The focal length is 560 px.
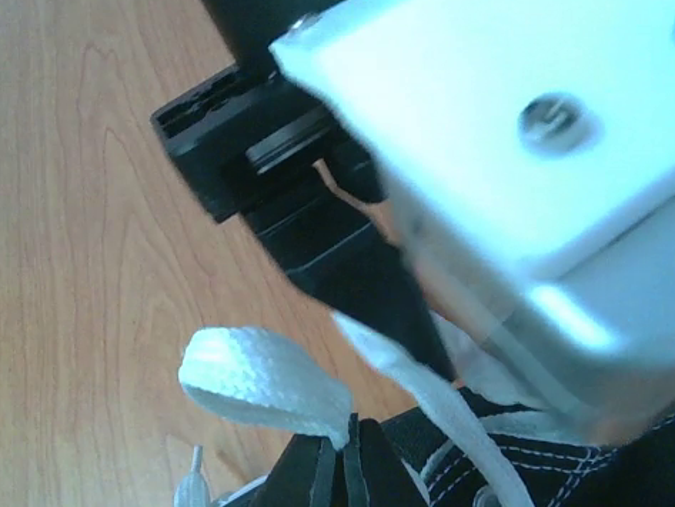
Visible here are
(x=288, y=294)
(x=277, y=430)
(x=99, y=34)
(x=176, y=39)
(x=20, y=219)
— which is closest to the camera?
(x=277, y=430)

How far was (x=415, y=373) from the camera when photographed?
0.130m

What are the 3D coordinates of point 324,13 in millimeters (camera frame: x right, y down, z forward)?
(-2, -38, 87)

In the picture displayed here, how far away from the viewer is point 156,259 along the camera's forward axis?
24.4 cm

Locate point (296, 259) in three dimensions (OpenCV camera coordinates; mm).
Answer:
(-8, 1, 103)

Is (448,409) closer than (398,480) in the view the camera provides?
No

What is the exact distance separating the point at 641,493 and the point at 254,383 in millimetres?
101

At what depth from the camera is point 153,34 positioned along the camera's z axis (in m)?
0.334

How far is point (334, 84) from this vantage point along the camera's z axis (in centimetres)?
6.3

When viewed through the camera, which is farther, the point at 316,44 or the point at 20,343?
the point at 20,343

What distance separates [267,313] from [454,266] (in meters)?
0.166

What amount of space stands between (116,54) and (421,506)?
1.108 ft

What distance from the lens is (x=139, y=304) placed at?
0.764 feet

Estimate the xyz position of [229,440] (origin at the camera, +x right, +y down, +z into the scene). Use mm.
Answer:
(-38, 65, 194)

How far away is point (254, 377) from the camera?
7.9cm

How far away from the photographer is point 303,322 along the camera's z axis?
0.695 feet

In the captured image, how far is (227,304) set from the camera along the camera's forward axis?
0.732 ft

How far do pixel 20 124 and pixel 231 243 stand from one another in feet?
0.570

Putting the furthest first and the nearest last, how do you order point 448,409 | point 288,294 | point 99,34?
point 99,34 > point 288,294 > point 448,409

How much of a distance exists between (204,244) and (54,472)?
0.104m

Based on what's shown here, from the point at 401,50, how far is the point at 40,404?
0.712 ft

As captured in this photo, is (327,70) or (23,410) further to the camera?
(23,410)

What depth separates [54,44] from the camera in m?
0.354
